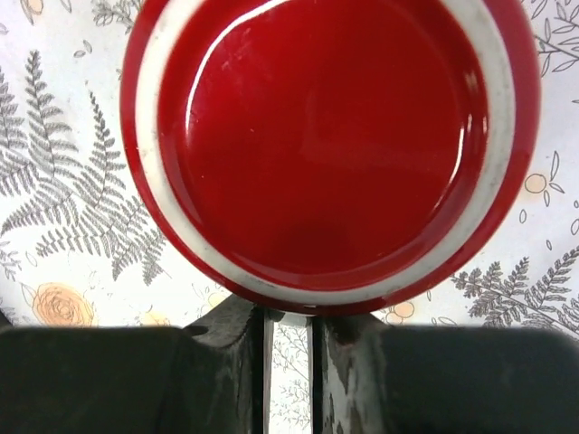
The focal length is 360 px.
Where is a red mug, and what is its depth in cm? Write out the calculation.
Location: (328, 151)
Opposite edges: (128, 157), (530, 157)
Span in pixels = 530 - 128 = 402 px
Actual span: about 9.0 cm
Distance from the camera = focal length * actual span / span in pixels = 360 * 9.0 / 402 = 8.1 cm
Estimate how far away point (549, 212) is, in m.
0.147
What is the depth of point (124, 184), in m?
0.171
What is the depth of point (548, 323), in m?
0.166
